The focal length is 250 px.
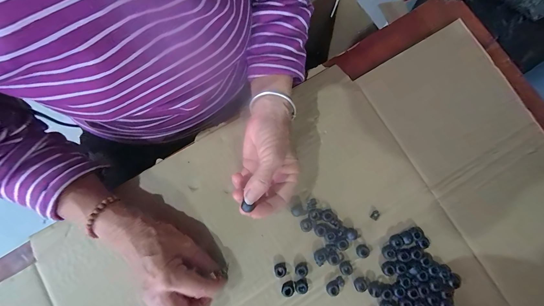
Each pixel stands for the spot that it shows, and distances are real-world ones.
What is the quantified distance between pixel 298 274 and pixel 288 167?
0.431ft

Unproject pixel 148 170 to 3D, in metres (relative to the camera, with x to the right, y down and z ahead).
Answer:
(-0.165, 0.023, 0.329)

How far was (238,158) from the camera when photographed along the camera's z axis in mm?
328

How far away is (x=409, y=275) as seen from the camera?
0.299 metres

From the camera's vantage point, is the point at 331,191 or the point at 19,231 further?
the point at 19,231

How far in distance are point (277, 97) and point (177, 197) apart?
7.12 inches

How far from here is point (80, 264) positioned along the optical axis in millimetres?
302

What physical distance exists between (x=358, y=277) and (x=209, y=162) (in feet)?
0.785

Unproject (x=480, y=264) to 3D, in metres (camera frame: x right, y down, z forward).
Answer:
(0.264, 0.142, 0.311)

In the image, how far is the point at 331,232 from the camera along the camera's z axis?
11.94 inches

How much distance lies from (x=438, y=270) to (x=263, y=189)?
24.1cm

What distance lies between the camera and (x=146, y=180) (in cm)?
32.4

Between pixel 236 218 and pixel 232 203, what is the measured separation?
0.020 meters

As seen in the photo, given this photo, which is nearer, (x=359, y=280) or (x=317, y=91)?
(x=359, y=280)

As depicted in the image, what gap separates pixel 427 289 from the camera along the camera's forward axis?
0.969ft

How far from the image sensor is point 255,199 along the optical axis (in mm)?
260

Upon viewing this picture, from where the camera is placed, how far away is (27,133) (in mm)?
263

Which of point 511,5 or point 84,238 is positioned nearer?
point 84,238

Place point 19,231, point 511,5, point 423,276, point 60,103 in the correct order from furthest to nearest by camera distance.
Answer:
point 19,231, point 511,5, point 423,276, point 60,103

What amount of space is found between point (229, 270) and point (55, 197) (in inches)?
8.01

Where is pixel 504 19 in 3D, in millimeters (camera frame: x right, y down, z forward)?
(558, -320, 589)

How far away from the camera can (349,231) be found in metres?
0.310

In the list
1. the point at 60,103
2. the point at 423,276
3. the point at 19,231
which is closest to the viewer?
the point at 60,103
